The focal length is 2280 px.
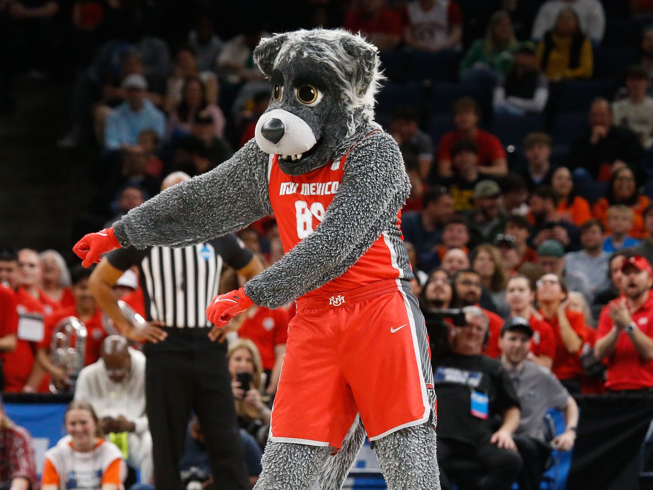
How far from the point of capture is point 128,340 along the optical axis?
52.1 ft

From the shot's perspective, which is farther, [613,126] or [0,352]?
[613,126]

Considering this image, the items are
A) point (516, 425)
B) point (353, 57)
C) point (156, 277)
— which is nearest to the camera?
point (353, 57)

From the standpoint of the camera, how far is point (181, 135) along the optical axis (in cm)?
2136

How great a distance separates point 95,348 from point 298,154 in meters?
8.71

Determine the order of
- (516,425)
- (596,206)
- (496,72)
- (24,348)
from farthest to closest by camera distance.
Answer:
(496,72) > (596,206) > (24,348) > (516,425)

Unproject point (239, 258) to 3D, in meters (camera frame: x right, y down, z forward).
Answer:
(-0.44, 0.07, 11.52)

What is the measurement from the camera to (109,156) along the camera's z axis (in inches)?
851

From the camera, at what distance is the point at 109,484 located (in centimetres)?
1289

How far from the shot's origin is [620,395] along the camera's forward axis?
13.2 m

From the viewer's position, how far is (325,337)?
7410mm

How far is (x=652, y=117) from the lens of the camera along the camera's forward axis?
21.0 metres

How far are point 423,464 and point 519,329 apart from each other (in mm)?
6635

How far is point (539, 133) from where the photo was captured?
1984 cm

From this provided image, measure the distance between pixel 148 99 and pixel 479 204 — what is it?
4.98 m

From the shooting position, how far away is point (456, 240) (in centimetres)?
1759

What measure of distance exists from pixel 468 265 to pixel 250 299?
9501 mm

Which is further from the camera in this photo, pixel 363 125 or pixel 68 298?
pixel 68 298

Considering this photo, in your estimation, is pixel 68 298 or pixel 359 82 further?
pixel 68 298

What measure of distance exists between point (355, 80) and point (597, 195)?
488 inches

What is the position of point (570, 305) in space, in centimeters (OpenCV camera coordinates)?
(164, 40, 1538)

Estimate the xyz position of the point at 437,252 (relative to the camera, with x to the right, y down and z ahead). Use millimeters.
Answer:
(870, 62, 17936)

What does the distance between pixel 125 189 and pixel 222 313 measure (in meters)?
12.0
